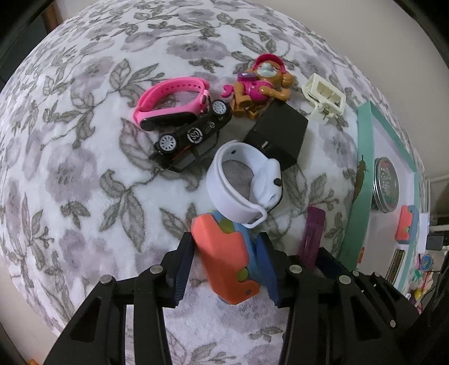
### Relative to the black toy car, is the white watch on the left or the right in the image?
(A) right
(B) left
(A)

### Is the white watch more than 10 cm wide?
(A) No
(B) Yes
(A)

